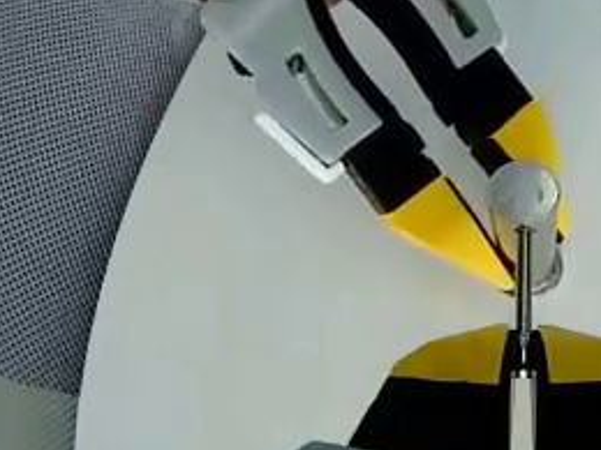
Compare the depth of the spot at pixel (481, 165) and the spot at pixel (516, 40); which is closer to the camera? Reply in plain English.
The spot at pixel (481, 165) is nearer.

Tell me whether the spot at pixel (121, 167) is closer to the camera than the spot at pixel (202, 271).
No

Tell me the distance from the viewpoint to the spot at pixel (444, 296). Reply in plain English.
Its depth is about 0.178 meters.

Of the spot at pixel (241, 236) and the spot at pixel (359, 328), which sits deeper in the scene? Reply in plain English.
I'd go with the spot at pixel (241, 236).

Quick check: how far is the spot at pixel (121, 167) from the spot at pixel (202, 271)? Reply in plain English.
approx 0.112 meters

